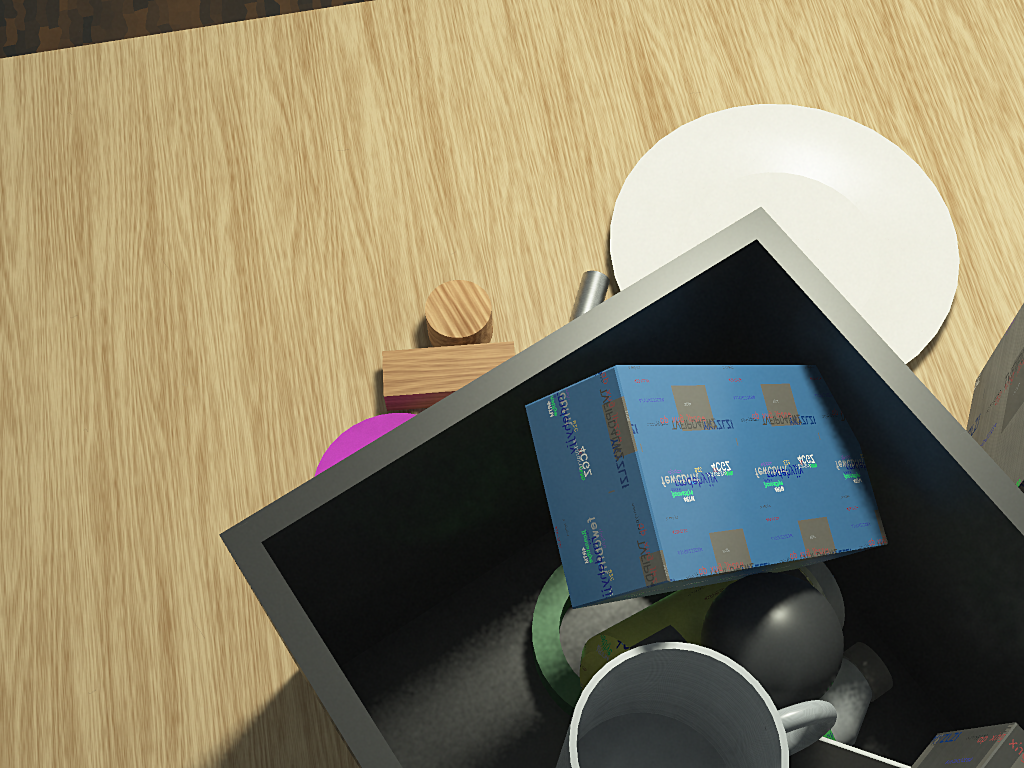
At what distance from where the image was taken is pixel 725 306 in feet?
2.33

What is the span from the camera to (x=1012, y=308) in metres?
0.90

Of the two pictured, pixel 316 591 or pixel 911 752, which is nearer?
pixel 316 591

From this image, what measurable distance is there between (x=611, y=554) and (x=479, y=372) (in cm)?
29.6

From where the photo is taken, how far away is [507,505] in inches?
29.51

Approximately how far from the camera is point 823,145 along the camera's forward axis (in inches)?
37.10

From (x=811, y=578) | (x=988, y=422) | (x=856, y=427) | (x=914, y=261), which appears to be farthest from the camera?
(x=914, y=261)

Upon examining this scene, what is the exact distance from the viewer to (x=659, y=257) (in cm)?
90.7

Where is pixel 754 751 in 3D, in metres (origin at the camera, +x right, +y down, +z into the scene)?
(0.105, 0.160, 0.601)

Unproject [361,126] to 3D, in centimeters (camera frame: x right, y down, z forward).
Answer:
(-10.6, -18.1, 97.2)

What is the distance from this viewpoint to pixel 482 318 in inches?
34.13

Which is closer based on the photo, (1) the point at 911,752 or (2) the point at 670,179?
(1) the point at 911,752

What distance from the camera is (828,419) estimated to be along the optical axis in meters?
0.67

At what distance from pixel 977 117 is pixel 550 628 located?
48.1 cm

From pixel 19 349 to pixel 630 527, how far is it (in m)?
0.50

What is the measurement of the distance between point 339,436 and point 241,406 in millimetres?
68

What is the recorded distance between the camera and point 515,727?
0.78 meters
